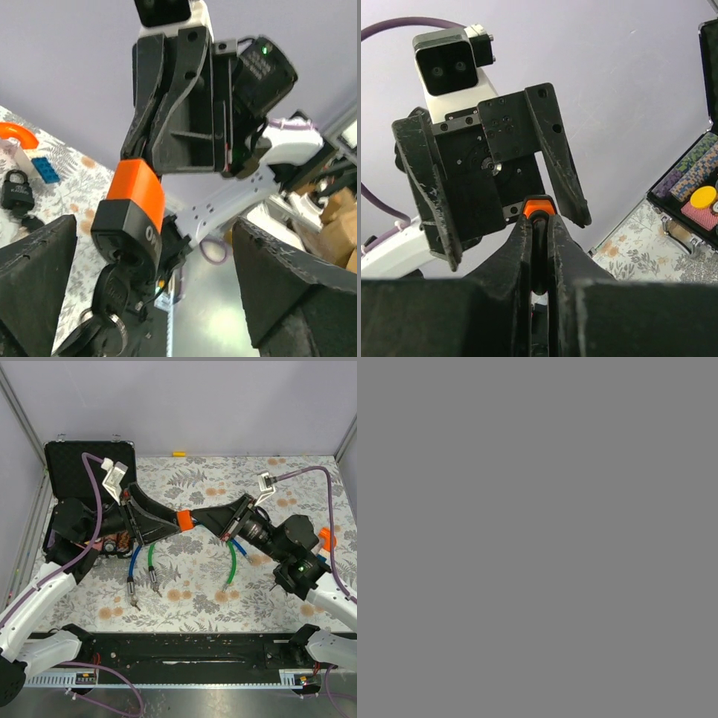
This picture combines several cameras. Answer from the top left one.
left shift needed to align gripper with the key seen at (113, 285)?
Yep
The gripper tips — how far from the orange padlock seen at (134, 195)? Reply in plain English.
The gap from the gripper tips to the orange padlock seen at (134, 195) is around 2.1 centimetres.
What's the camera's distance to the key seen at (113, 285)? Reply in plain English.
Looking through the camera, the key seen at (113, 285) is about 13.2 centimetres away.
